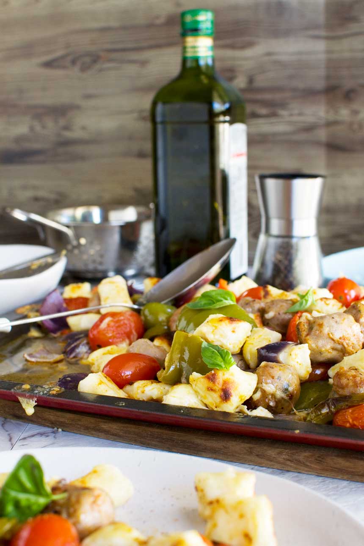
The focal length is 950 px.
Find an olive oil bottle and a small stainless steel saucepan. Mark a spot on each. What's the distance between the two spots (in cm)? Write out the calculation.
Olive oil bottle: at (198, 155), depth ≈ 90.8 cm
Small stainless steel saucepan: at (98, 237), depth ≈ 96.3 cm
Difference in the image plane ≈ 12.6 cm
Depth difference = 96.3 − 90.8 = 5.5 cm
Distance = √(difference in the image plane² + depth difference²) = √(12.6² + 5.5²) = 13.7 cm
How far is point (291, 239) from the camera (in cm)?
86.2
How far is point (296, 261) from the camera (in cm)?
86.6
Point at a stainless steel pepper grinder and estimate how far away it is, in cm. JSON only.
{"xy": [288, 230], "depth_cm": 86.0}
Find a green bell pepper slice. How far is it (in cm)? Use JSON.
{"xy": [201, 316], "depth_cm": 69.7}
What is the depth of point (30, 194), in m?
1.23
